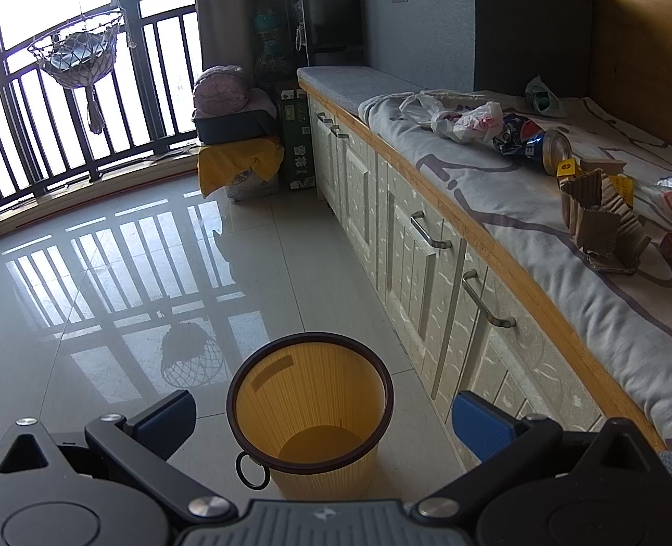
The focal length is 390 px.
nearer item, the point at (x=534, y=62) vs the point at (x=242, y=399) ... The point at (x=242, y=399)
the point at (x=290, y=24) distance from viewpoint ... 151.8 centimeters
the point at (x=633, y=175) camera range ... 45.4 centimeters
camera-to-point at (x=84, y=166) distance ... 182.1 centimeters
